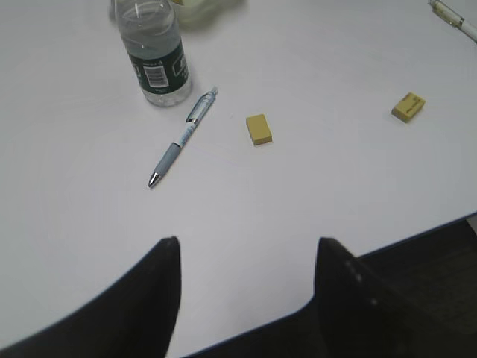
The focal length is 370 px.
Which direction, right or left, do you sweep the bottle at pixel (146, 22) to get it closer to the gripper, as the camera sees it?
right
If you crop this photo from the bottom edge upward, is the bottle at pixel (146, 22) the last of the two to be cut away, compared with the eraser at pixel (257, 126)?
yes
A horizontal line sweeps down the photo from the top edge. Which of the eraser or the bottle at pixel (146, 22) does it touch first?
the bottle
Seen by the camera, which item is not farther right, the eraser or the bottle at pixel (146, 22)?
the bottle
